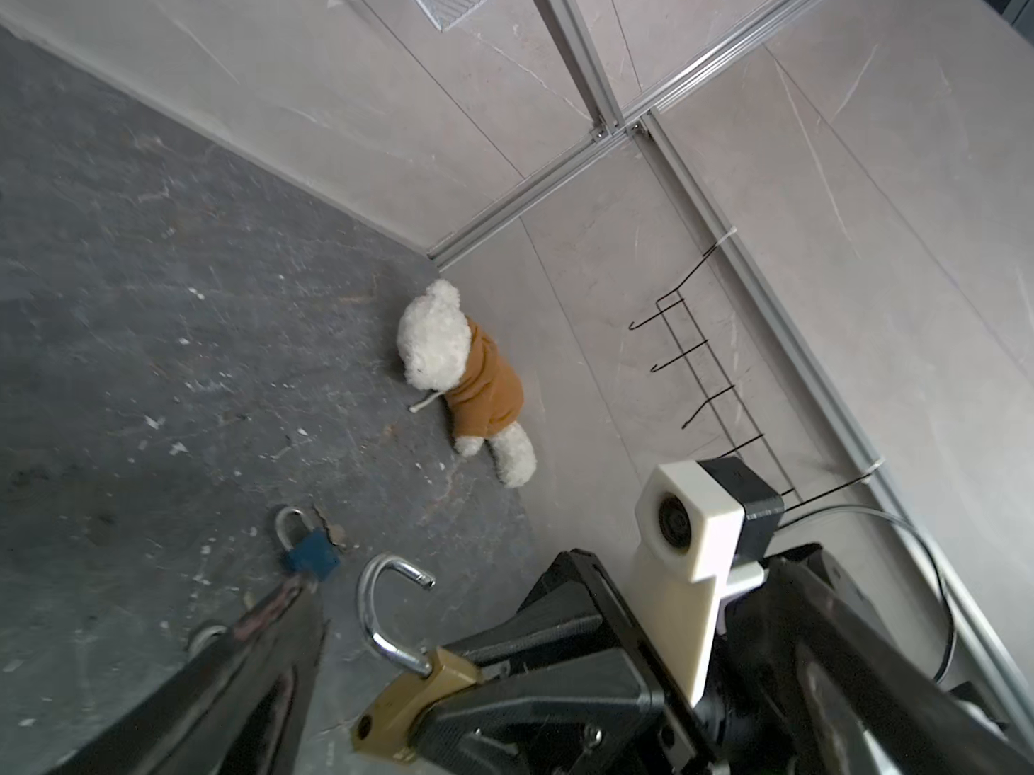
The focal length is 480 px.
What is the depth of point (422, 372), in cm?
60.0
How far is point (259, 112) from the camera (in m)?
0.577
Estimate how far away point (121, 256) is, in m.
0.384
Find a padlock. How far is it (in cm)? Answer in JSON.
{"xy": [312, 555], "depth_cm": 38.9}
